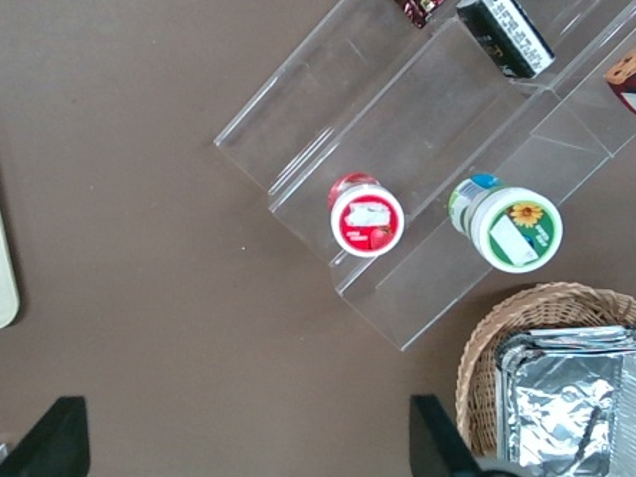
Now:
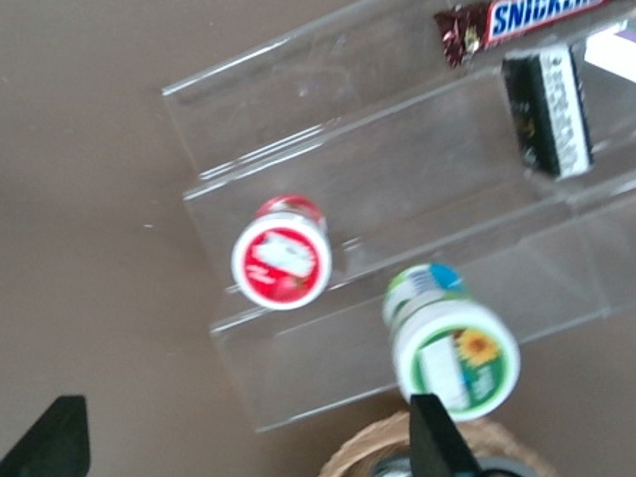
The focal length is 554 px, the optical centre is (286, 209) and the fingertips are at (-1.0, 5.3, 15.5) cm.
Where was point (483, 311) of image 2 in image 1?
[521, 189]
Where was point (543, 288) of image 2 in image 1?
[559, 158]
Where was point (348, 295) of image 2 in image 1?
[422, 228]
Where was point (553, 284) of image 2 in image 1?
[565, 152]
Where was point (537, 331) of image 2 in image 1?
[569, 190]
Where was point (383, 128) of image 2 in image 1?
[392, 96]
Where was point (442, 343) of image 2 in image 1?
[502, 220]
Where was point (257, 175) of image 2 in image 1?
[316, 171]
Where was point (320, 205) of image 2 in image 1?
[370, 173]
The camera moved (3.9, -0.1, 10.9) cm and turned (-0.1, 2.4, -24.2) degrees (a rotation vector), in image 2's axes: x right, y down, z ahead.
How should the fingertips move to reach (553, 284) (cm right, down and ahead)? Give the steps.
In image 1: (565, 152)
Lens distortion: small
Without the rotation = (565, 152) rotated by (0.1, -2.4, 24.2) degrees = (536, 264)
Parallax in y = 264 - 284 = -20 px
Pixels from centre = 264 - 209 = 55 px
Depth = (focal length * move down - pixels from centre * move ahead) / parallax = (554 * (-0.1) - 55 * 10.9) / (-20) = (-55.4 - 599.5) / (-20) = -654.9 / (-20) = 32.7 cm
Right of the camera ≈ 16.0 cm
Down from the camera ≈ 4.4 cm
From the fingertips = (right, down, depth) - fingertips = (16.0, 4.4, 32.7) - (-1.0, 5.3, 15.5) = (17.0, -0.9, 17.2) cm
Between the fingers? no
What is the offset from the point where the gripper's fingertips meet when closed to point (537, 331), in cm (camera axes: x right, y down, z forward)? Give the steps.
In image 1: (569, 190)
Lens distortion: small
Without the rotation = (569, 190) rotated by (0.1, -2.4, 24.2) degrees = (525, 300)
Parallax in y = 300 - 331 = -31 px
Pixels from centre = 300 - 209 = 91 px
Depth = (focal length * move down - pixels from centre * move ahead) / parallax = (554 * (-0.1) - 91 * 10.9) / (-31) = (-55.4 - 991.9) / (-31) = -1047.3 / (-31) = 33.8 cm
Right of the camera = (x - centre x) * depth / focal length = (537 - 286) * 33.8 / 554 = 15.3 cm
Down from the camera = (y - centre y) * depth / focal length = (331 - 209) * 33.8 / 554 = 7.4 cm
From the fingertips = (right, down, depth) - fingertips = (15.3, 7.4, 33.8) - (-1.0, 5.3, 15.5) = (16.3, 2.1, 18.3) cm
Between the fingers? no
